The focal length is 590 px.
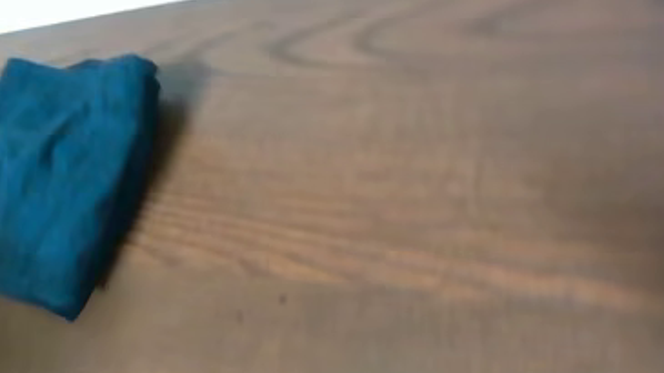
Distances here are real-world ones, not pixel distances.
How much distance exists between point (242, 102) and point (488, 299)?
0.311 metres

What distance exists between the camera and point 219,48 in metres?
0.650

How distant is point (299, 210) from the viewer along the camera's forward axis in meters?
0.495

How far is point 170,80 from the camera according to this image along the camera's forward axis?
2.141 ft

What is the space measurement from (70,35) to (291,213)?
1.623 ft

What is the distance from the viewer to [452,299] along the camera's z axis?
41.0 cm

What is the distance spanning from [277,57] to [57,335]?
34.6 centimetres

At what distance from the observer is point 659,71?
45.0 centimetres

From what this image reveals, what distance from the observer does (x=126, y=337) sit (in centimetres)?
48.7

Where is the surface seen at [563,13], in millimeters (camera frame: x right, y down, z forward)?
(183, -138, 507)

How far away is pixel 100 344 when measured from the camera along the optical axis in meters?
0.493

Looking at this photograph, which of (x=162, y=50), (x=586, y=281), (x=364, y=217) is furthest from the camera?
(x=162, y=50)

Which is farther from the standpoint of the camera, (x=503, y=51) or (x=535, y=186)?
(x=503, y=51)

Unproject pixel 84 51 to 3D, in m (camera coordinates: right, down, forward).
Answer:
(-0.325, -0.177, 0.754)

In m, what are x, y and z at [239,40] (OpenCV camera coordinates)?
(-0.102, -0.157, 0.643)

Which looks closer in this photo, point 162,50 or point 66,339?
point 66,339

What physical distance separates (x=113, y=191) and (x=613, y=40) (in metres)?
0.421

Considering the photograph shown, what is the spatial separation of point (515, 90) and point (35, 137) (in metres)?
0.422

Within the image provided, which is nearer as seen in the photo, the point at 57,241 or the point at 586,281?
the point at 586,281

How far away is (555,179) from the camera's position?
433mm

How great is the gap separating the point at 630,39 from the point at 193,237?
38.0 cm

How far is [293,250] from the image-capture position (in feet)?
1.559

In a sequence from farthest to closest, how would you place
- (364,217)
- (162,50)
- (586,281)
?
(162,50), (364,217), (586,281)
